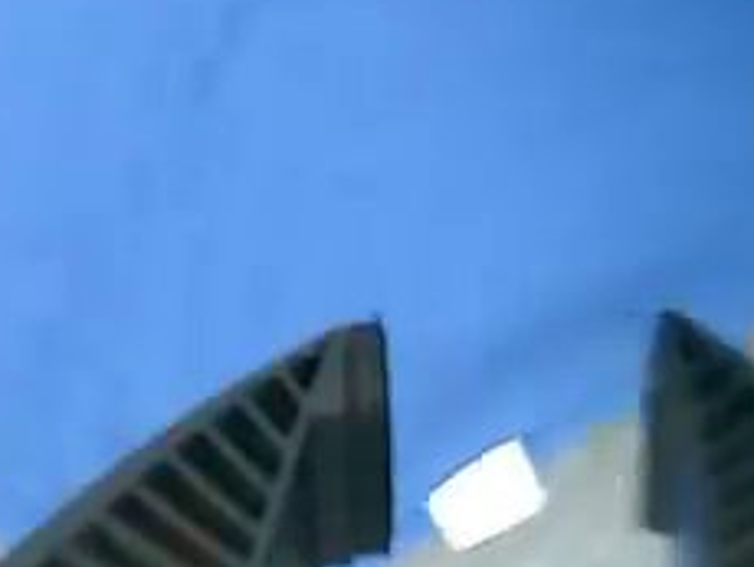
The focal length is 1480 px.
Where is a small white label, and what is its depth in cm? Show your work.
Pixel: (483, 489)
Edge pixels: (431, 523), (536, 470)
Span in the image = sqrt((536 - 431)^2 + (523 - 470)^2) = 118 px
Real span ≈ 2.1 cm
Depth = focal length * real span / span in the image = 1480 * 2.1 / 118 = 26.3 cm
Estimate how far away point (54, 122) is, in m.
0.26
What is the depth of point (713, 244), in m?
0.24
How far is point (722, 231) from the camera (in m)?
0.24
